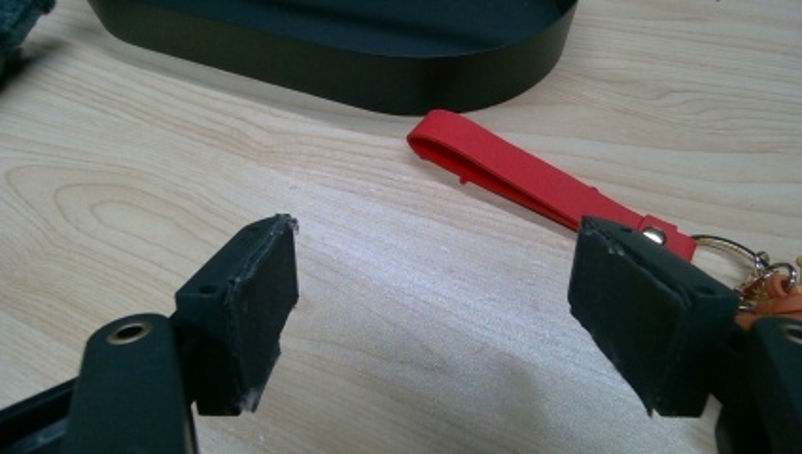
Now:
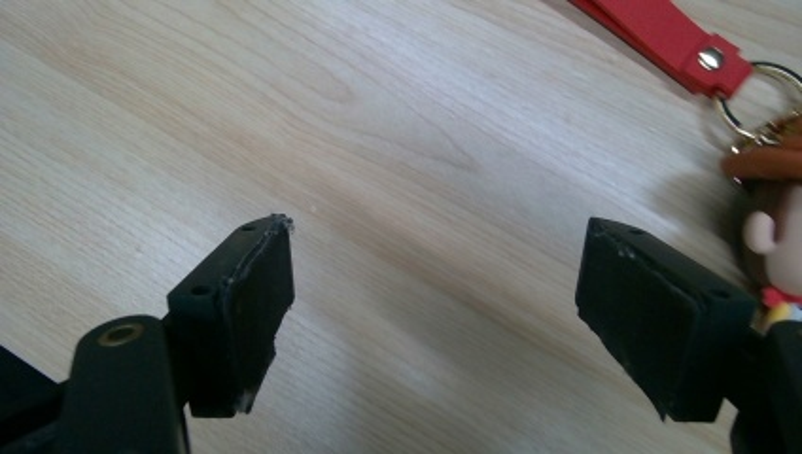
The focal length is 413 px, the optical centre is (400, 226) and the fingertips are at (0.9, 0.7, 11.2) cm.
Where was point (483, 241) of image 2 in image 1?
out of view
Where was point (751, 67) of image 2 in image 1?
[694, 240]
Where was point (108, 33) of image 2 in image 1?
[59, 261]
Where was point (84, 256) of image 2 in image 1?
out of view
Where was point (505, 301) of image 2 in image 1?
out of view
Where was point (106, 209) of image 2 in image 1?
out of view
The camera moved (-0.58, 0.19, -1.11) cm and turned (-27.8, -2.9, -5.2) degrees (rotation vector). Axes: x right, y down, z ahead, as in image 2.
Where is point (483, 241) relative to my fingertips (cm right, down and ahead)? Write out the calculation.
Same point in image 1: out of view, so can't triangulate
Depth ≈ 13.4 cm
Right of the camera = (x − centre x) × depth / focal length = (483 − 400) × 13.4 / 413 = 2.7 cm
Down from the camera = (y − centre y) × depth / focal length = (241 − 226) × 13.4 / 413 = 0.5 cm
Offset = (right, down, depth) − fingertips = (2.7, 0.5, 13.4) − (0.9, 0.7, 11.2) = (1.8, -0.2, 2.2) cm
Would the fingertips close on that exact spot? no
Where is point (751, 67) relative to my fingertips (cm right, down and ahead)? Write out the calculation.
Same point in image 1: (694, 240)
Lens distortion: small
Without the rotation = (694, 240) rotated by (27.8, 2.9, 5.2) degrees = (764, 56)
Disparity in x = 764 − 751 = 13 px
Pixels from centre = 764 − 400 = 364 px
Depth = (focal length × move right − pixels from centre × move ahead) / disparity = (413 × (-0.58) − 364 × (-1.11)) / 13 = (-239.54 − (-404.04)) / 13 = 164.5 / 13 = 12.7 cm
Right of the camera = (x − centre x) × depth / focal length = (751 − 400) × 12.7 / 413 = 10.8 cm
Down from the camera = (y − centre y) × depth / focal length = (67 − 226) × 12.7 / 413 = -4.9 cm
Offset = (right, down, depth) − fingertips = (10.8, -4.9, 12.7) − (0.9, 0.7, 11.2) = (9.9, -5.6, 1.5) cm
Would the fingertips close on that exact spot? no
